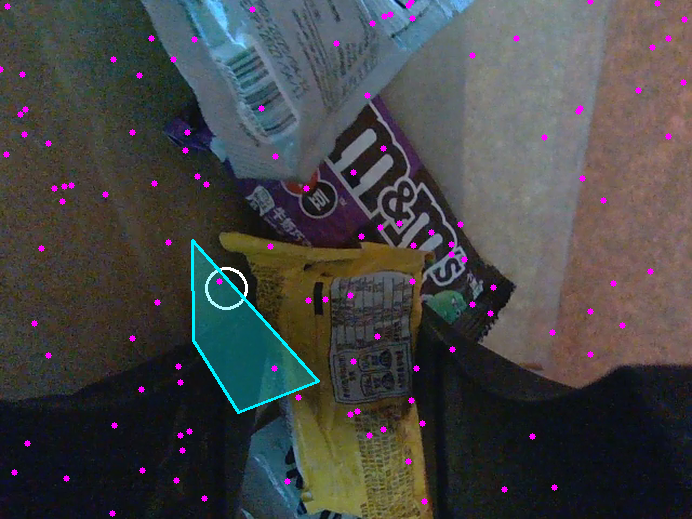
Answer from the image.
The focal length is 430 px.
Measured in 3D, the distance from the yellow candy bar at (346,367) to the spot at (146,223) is 6.2 cm.
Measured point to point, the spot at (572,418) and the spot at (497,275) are 13.4 cm apart.
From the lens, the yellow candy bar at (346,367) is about 10.9 cm away.
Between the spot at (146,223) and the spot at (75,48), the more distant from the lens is the spot at (146,223).
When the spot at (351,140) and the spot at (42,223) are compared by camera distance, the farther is the spot at (351,140).
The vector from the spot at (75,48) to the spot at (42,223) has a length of 3.6 cm.
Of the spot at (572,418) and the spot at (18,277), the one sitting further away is the spot at (18,277).
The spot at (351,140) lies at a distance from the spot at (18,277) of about 8.1 cm.
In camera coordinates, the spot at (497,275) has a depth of 16.0 cm.
